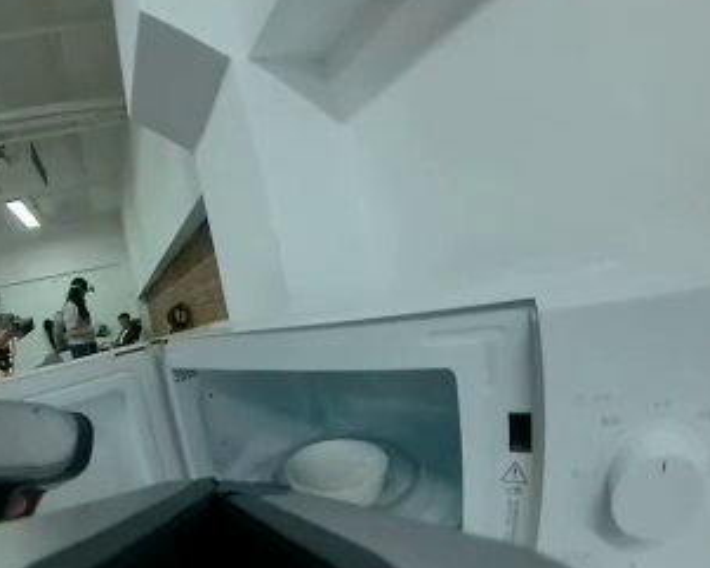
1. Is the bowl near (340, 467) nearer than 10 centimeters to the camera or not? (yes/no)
no
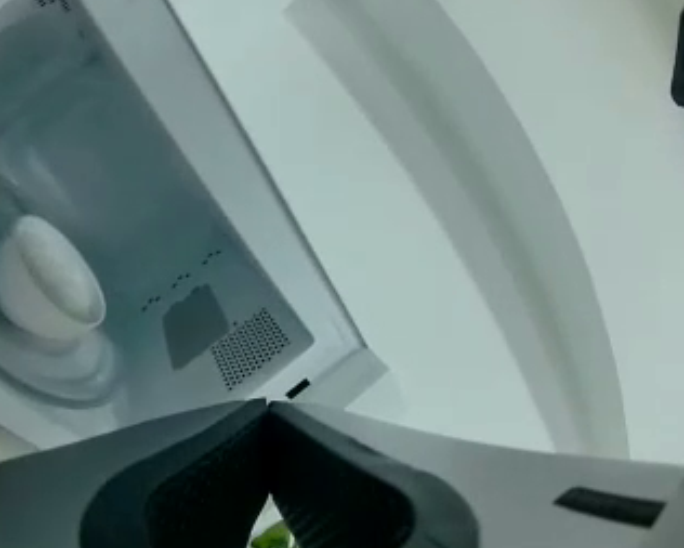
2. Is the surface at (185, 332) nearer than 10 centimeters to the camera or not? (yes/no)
no
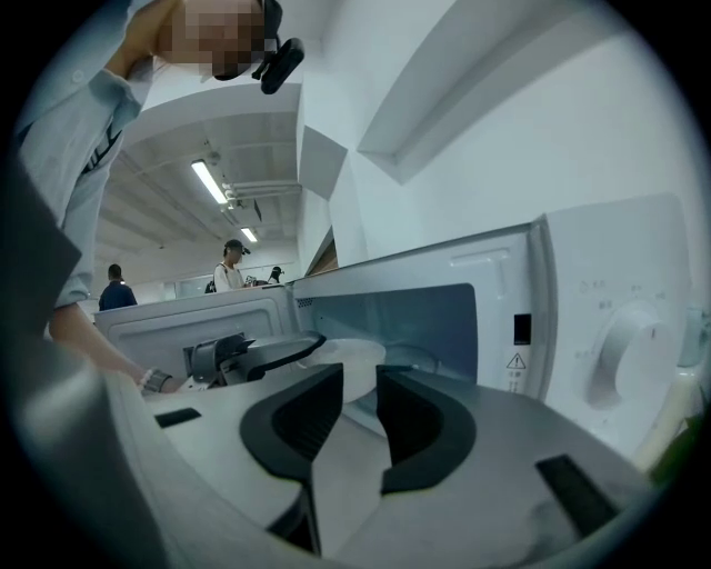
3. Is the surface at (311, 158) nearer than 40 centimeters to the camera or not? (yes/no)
no
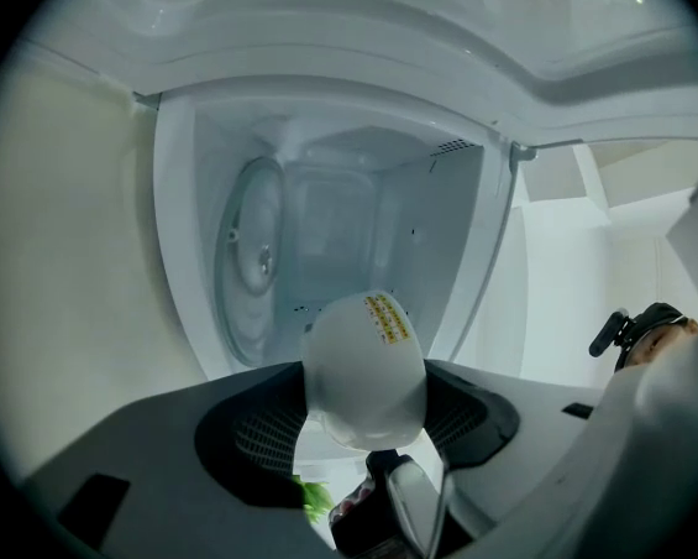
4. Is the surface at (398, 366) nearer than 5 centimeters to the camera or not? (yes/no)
no
